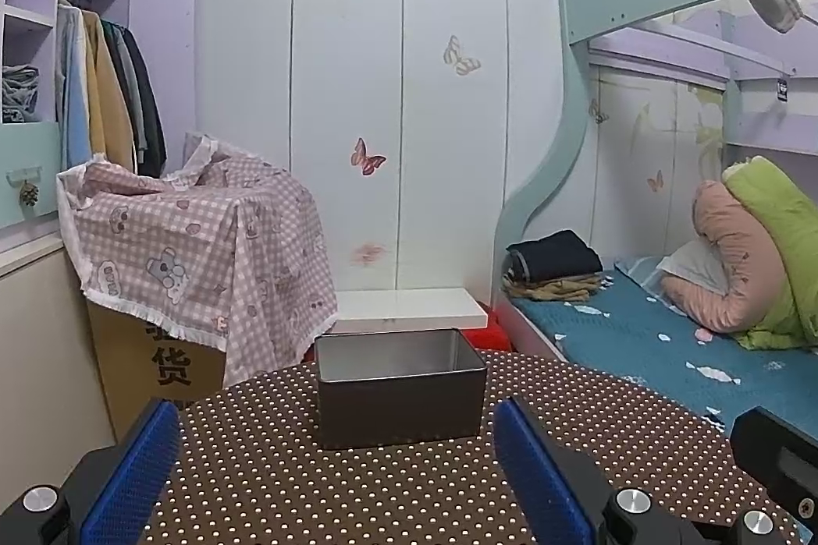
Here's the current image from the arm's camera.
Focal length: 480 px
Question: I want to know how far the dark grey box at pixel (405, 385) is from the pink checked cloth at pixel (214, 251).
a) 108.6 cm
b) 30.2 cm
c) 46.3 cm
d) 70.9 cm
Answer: d)

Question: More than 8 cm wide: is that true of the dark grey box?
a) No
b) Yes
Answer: b)

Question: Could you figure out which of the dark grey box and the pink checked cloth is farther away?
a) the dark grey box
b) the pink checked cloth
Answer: b)

